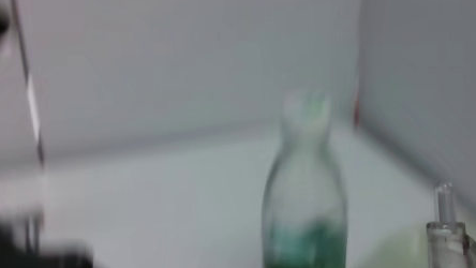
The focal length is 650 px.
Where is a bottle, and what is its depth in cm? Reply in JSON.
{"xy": [306, 203], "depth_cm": 41.7}
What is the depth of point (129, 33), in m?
0.74
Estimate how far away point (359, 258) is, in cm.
58.0
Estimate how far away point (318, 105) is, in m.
0.41
